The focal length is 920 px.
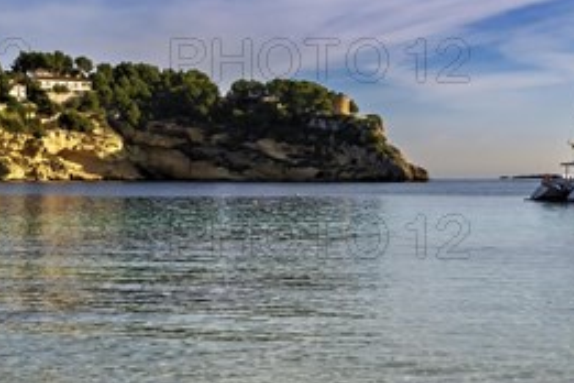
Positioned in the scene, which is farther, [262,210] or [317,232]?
[262,210]

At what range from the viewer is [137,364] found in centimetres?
1519

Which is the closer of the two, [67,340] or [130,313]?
[67,340]

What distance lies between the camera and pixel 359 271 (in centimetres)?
2967

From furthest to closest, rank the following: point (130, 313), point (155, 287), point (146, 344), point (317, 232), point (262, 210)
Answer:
point (262, 210) > point (317, 232) > point (155, 287) > point (130, 313) > point (146, 344)

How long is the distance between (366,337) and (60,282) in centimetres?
1199

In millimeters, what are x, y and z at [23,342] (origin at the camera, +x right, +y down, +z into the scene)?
(-4636, 2647, 17278)

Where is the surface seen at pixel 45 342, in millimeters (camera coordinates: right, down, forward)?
(-4247, 2649, 17236)

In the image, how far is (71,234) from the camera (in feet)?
152

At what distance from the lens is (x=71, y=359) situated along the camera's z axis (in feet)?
51.1

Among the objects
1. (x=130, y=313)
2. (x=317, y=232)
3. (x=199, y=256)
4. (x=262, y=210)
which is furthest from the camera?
(x=262, y=210)

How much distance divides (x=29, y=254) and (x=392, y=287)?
16.1 m

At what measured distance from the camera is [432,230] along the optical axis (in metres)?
53.3

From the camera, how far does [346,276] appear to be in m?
28.4

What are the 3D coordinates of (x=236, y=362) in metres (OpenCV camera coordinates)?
(-0.79, 2.75, 15.41)

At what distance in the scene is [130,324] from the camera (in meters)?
19.2

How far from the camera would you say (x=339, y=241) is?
43.5 meters

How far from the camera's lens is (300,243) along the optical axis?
139 feet

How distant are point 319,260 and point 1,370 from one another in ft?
64.2

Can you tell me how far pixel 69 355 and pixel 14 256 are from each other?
19.9 m

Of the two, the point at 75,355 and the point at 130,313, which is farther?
the point at 130,313

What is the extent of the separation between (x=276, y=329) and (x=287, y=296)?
16.9 feet

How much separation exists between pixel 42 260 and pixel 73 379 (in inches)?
781
